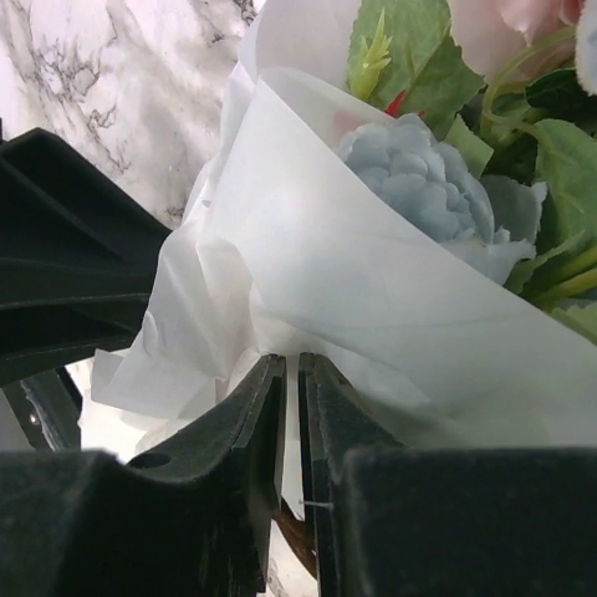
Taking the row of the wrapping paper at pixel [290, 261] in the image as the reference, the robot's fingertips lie below it.
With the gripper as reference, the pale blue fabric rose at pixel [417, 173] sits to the right.
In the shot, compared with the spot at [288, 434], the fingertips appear higher.
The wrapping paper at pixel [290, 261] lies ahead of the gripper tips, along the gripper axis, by 0.6 cm.
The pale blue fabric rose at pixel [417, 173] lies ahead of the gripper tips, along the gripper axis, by 1.7 cm.
